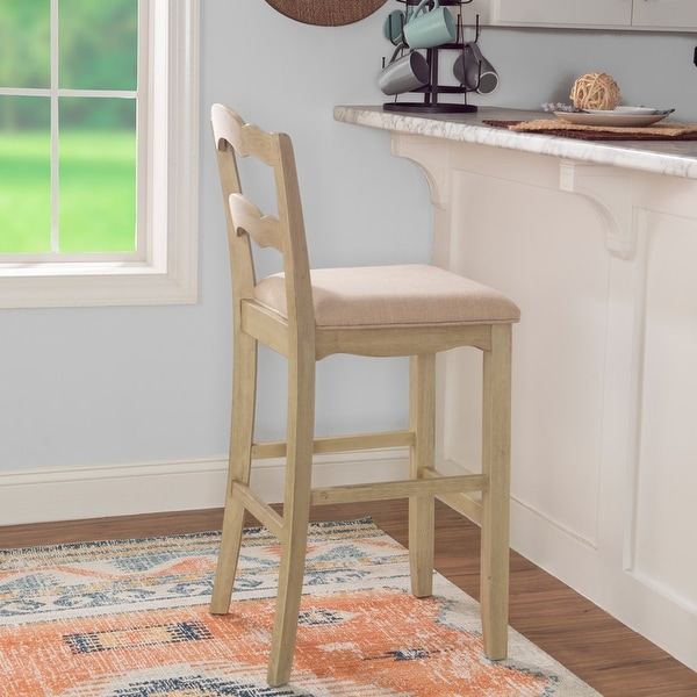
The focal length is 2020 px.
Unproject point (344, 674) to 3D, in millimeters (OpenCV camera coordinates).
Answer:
(-8, 622, 3855)

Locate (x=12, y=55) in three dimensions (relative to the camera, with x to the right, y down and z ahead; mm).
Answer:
(-6047, -5274, 36285)

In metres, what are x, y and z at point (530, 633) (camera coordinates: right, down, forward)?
(0.38, 0.60, 4.22)

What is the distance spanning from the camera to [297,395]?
3595mm

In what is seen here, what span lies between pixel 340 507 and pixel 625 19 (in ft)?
5.12

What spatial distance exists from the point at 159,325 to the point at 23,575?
95cm

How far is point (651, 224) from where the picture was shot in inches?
160

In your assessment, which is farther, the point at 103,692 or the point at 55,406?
the point at 55,406

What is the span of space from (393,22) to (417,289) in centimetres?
174

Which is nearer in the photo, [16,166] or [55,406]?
[55,406]

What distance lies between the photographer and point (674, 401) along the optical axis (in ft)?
13.1

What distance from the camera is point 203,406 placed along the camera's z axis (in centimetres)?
549

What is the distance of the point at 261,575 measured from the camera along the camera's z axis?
4694mm

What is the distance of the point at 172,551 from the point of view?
495 cm

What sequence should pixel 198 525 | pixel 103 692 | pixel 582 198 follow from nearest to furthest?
pixel 103 692 → pixel 582 198 → pixel 198 525

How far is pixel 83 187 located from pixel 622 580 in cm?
3205

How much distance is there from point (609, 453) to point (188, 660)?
1.06m

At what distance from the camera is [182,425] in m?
5.48

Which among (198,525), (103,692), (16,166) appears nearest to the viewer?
(103,692)

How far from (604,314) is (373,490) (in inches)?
34.4

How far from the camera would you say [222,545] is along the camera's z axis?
167 inches

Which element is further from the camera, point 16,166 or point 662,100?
point 16,166

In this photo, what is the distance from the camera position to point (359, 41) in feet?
17.9
